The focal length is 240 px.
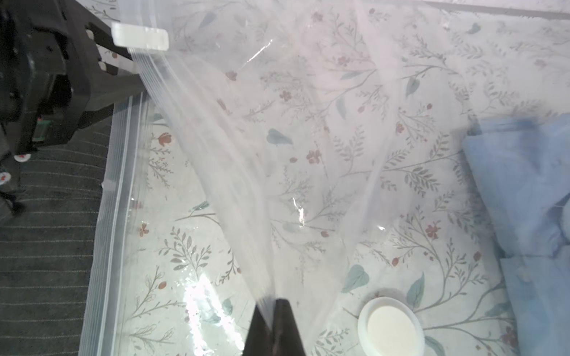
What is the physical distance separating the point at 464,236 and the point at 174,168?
1.045ft

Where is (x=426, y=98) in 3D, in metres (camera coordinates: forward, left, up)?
(0.314, -0.177, 0.093)

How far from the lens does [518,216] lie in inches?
10.46

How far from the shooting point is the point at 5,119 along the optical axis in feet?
0.44

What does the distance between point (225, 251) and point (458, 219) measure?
249 millimetres

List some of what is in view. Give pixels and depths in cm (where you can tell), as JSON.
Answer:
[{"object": "zip strip", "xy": [151, 72]}, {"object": "folded dark striped shirt", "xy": [11, 265], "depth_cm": 18.9}, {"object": "white slider", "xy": [141, 37], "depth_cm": 18.9}, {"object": "folded blue shirt", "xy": [548, 226], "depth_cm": 26.3}]

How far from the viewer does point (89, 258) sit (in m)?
0.21

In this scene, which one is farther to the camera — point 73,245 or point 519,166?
point 519,166

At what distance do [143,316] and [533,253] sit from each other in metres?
0.39

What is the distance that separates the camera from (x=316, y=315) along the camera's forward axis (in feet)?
0.76

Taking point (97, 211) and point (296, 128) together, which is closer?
point (97, 211)

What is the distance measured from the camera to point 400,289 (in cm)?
24.6

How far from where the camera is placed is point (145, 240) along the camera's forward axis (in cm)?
24.3

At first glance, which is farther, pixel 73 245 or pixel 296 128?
pixel 296 128

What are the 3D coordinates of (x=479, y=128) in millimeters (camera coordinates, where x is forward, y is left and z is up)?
(305, -234, 56)

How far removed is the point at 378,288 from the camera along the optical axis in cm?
24.5

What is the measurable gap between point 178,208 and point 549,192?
0.40 meters

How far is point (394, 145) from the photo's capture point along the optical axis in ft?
0.96
